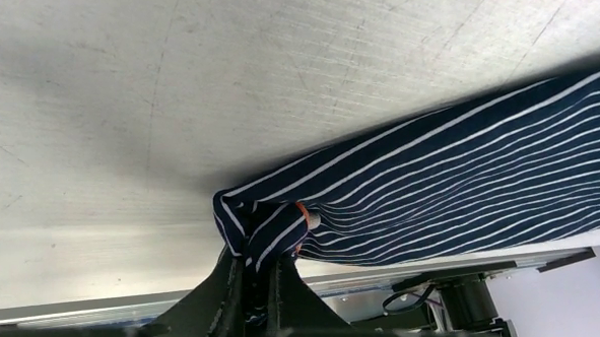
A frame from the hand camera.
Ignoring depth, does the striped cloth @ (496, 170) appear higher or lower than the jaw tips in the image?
higher
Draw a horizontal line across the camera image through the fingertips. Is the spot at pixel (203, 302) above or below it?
below
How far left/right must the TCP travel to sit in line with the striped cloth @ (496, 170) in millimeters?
right: 83
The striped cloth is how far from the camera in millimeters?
142
